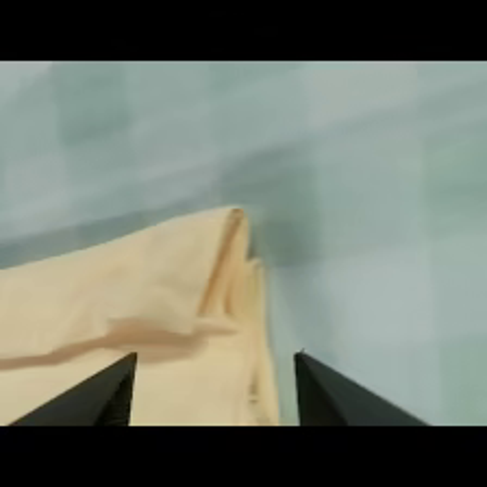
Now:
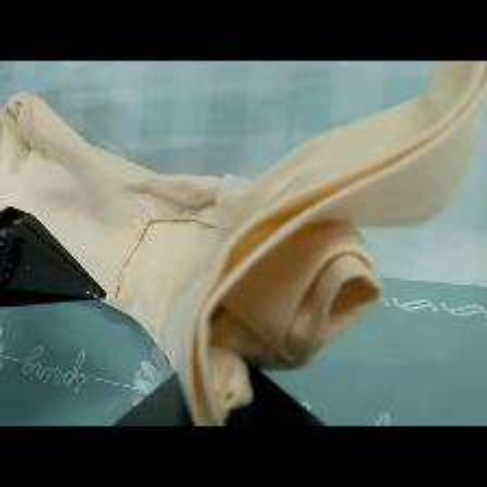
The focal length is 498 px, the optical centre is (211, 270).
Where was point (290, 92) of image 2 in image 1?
out of view
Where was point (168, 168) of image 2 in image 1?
out of view
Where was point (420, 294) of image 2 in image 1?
out of view
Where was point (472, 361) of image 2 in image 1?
out of view
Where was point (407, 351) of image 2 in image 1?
out of view
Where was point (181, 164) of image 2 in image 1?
out of view
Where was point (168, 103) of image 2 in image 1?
out of view
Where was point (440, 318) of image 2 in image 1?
out of view
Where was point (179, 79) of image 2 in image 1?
out of view
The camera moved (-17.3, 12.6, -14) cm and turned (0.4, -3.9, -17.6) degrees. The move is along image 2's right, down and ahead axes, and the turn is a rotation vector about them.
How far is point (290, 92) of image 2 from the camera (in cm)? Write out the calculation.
In image 1: out of view, so can't triangulate
Estimated depth: about 43.1 cm
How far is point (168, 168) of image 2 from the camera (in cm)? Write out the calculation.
In image 1: out of view, so can't triangulate
Estimated depth: about 48.9 cm
